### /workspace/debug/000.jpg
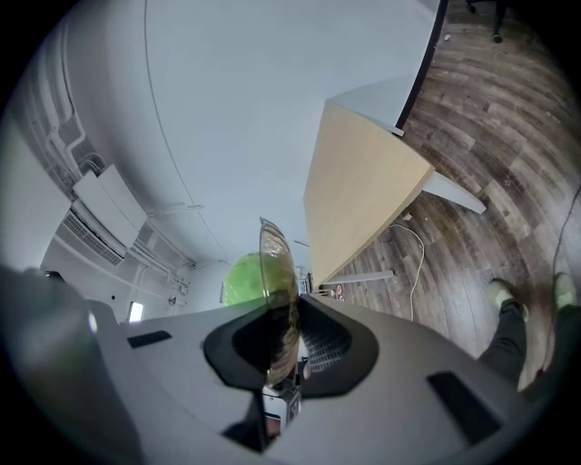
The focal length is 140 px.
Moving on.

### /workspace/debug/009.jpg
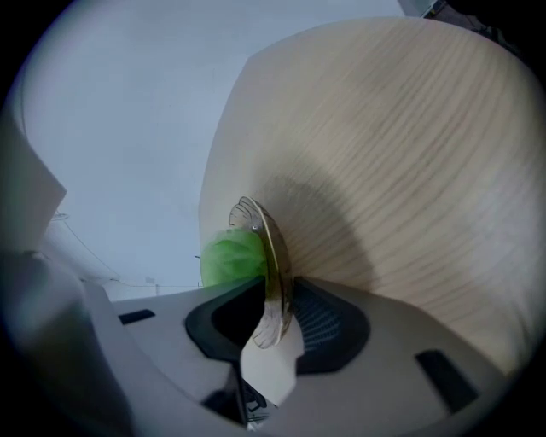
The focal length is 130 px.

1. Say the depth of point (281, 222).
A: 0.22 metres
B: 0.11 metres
B
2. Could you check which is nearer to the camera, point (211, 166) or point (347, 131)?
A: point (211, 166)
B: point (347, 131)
B
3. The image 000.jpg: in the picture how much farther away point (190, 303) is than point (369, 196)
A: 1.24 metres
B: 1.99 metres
B
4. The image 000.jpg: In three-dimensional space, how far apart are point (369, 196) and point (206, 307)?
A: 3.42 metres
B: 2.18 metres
A
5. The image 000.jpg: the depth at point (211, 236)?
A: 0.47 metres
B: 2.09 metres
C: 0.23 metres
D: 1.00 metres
B
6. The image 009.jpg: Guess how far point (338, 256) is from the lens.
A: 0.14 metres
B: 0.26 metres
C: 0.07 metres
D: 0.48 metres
C
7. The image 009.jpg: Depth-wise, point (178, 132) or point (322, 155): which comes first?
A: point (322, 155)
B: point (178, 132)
A
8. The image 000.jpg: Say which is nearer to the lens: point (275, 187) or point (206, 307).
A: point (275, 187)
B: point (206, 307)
A
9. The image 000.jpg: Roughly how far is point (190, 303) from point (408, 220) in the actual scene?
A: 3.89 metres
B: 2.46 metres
A
